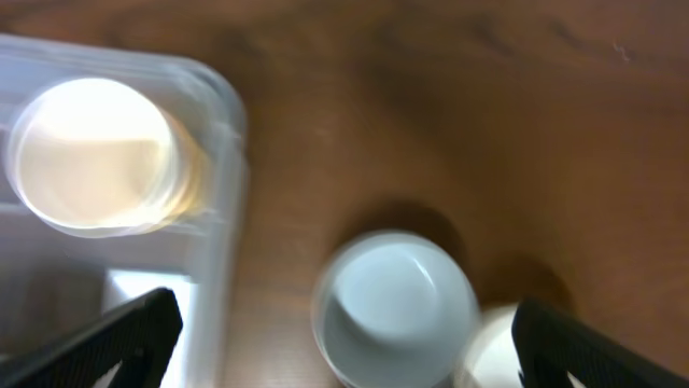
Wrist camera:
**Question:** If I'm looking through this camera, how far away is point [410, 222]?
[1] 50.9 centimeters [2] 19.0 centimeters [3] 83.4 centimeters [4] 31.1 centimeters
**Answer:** [4] 31.1 centimeters

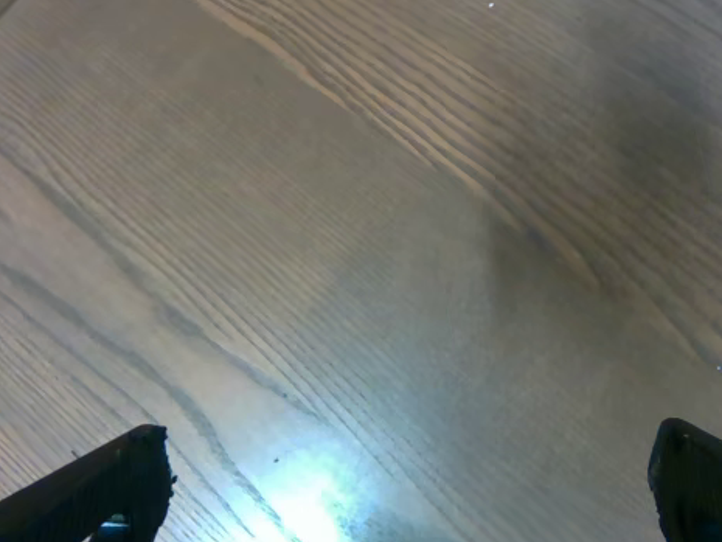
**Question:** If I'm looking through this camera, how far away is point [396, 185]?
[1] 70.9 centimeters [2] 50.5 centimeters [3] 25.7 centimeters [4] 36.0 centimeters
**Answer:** [4] 36.0 centimeters

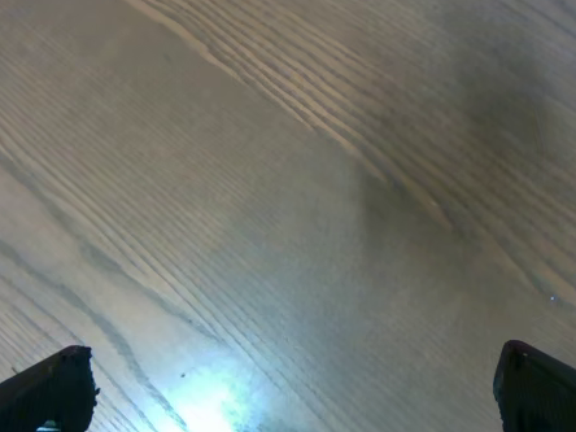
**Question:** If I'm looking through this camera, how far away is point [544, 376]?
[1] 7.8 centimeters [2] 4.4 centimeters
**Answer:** [1] 7.8 centimeters

